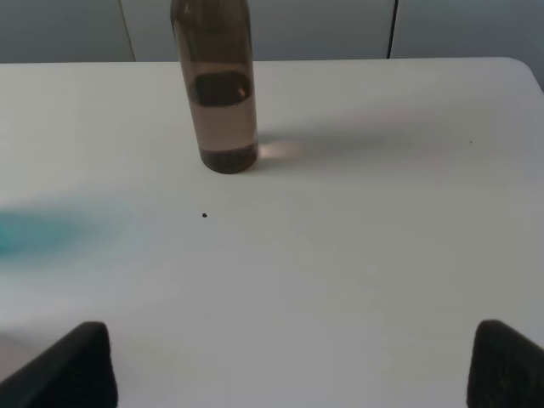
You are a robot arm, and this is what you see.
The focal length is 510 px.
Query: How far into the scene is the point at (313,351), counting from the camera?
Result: roughly 38.6 centimetres
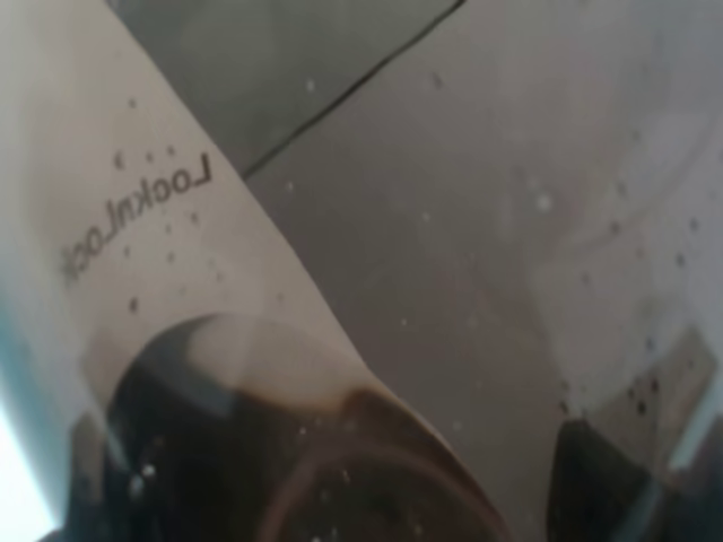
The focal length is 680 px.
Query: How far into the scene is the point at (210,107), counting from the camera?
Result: roughly 50.7 centimetres
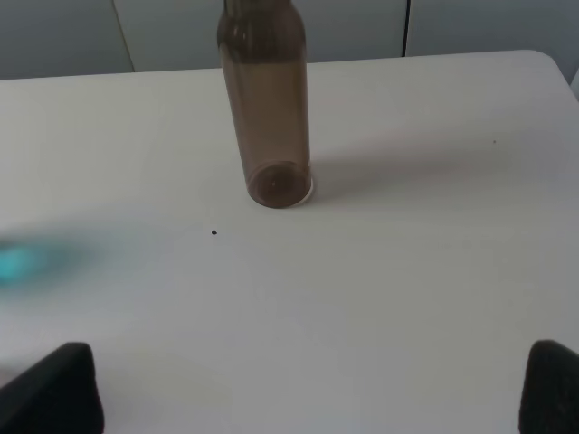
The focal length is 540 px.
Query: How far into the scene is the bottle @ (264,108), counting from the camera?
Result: roughly 40.5 centimetres
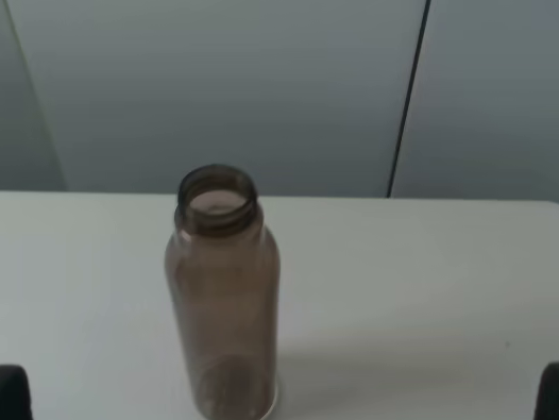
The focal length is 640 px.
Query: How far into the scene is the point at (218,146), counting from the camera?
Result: roughly 74.7 centimetres
